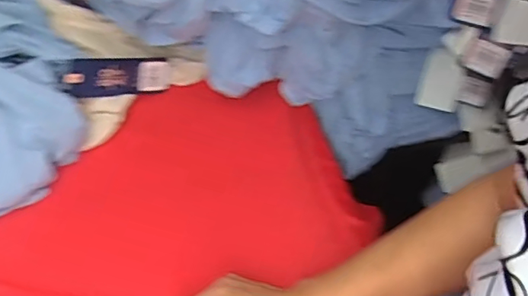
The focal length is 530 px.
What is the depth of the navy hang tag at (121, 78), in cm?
61.0
